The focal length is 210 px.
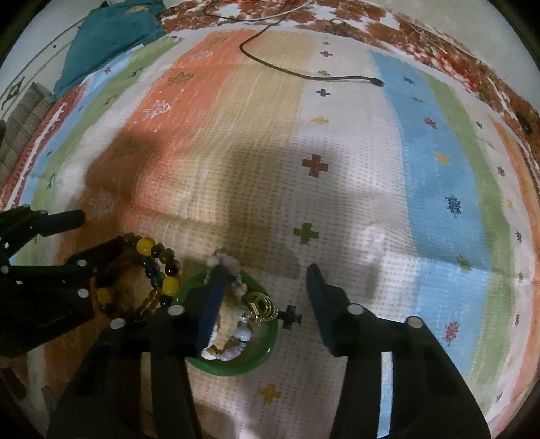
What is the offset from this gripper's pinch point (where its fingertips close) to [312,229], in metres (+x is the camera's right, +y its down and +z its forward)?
(0.028, -0.031, 0.006)

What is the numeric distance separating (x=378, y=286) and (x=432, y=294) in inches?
2.00

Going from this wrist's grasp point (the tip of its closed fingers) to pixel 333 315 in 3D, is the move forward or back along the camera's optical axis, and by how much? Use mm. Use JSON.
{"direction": "back", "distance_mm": 54}

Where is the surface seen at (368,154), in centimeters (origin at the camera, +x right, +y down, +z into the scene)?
(8.6, -5.8, 15.9)

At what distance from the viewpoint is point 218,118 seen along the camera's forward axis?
18.2 cm

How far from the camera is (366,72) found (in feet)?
0.711

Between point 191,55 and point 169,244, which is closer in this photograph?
point 169,244

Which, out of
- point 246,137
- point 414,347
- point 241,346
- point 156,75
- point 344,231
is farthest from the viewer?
point 156,75

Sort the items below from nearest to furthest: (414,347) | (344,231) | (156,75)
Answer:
(414,347) < (344,231) < (156,75)

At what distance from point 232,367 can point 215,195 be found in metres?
0.120

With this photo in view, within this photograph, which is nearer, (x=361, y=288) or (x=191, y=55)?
(x=361, y=288)

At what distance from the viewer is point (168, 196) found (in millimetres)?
152

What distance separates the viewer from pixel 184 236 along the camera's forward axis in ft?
0.458

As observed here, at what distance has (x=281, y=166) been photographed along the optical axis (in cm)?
15.4

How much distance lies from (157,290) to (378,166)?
199mm

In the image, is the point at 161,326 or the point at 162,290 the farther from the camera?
the point at 162,290

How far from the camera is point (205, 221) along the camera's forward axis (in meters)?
0.144

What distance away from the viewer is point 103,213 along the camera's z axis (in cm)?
14.8

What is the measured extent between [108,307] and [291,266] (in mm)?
141

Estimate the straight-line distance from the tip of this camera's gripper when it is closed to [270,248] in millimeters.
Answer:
20

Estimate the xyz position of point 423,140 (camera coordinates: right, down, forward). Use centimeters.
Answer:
(16.8, -8.7, 16.8)

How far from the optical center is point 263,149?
0.161m

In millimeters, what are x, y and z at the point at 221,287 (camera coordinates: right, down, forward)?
(-25, 35, 105)

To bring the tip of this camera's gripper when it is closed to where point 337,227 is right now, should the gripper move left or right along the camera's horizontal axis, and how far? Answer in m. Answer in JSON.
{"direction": "right", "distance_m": 0.045}

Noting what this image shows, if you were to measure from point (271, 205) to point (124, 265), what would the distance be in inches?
4.94

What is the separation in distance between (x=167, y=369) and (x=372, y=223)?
0.142 meters

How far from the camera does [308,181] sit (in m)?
0.149
